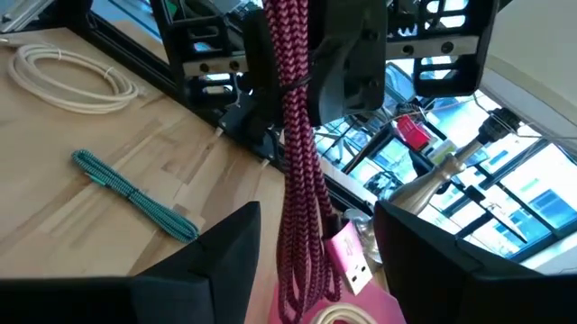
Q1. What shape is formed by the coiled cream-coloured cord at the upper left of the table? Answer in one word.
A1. Ring

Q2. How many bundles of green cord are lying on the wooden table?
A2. There is one bundle of green cord on the table.

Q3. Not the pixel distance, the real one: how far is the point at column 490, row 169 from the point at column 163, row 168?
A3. ~4.123 m

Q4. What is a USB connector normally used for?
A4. Transferring data or power

